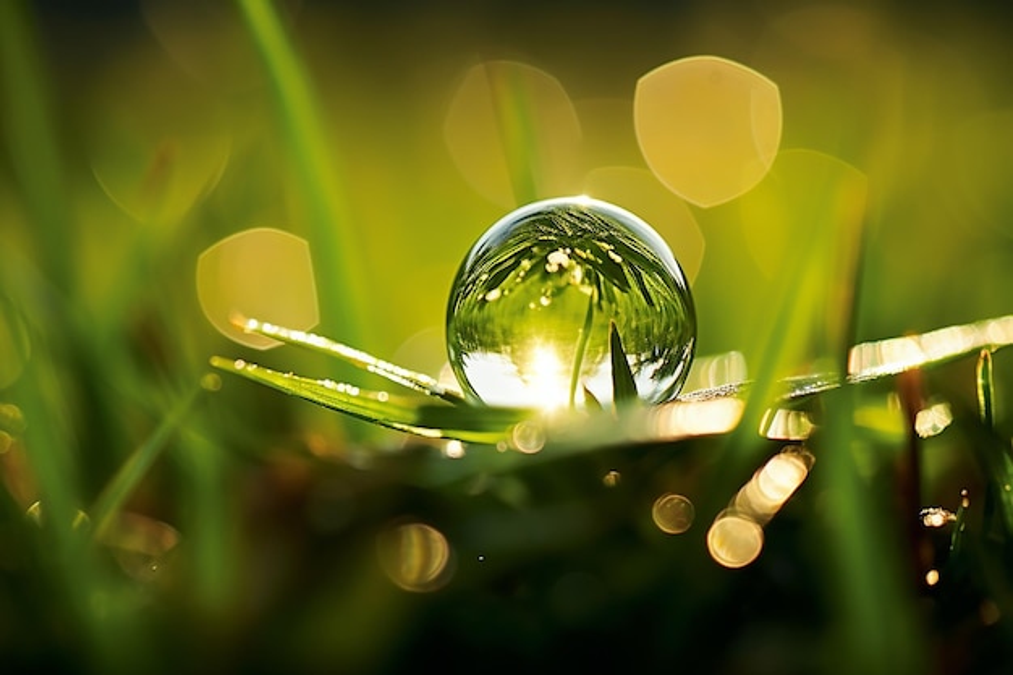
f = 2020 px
| the curved grass blade at column 389, row 405 distance to camera | 0.066 m |
